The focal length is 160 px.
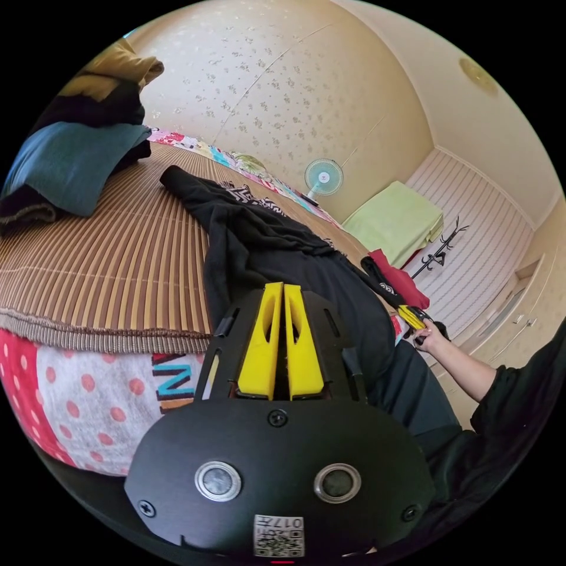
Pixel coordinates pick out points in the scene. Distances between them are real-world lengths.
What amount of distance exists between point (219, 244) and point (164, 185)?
23.4 centimetres

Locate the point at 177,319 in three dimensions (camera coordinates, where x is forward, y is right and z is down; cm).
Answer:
(13.5, -10.3, 3.0)

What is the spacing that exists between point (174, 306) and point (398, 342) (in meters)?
0.79

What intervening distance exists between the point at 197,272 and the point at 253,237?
13.3 cm

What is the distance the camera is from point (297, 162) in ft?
5.82

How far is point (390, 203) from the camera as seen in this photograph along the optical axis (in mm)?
2462

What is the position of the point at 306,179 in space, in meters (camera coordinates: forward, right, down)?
(1.799, 0.248, -1.347)

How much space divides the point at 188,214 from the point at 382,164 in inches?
132.26

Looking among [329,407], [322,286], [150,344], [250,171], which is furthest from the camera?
[250,171]

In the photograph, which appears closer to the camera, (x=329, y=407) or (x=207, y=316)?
(x=329, y=407)

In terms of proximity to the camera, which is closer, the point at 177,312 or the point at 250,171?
the point at 177,312

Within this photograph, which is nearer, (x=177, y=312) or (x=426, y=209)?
(x=177, y=312)

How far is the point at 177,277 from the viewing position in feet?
0.54

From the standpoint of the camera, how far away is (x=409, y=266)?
2626 mm

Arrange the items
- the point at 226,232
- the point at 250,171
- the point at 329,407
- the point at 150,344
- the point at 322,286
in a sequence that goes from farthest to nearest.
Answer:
the point at 250,171, the point at 322,286, the point at 226,232, the point at 150,344, the point at 329,407

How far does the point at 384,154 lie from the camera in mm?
1987

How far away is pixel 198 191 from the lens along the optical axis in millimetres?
247

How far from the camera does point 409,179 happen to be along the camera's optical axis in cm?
257.8

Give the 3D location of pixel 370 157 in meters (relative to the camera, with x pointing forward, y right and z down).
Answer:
(1.980, 1.371, -2.125)

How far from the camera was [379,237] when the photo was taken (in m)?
2.53

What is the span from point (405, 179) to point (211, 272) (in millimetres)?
4266

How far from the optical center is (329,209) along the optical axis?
2.57 meters

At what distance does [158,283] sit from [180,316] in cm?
4.5
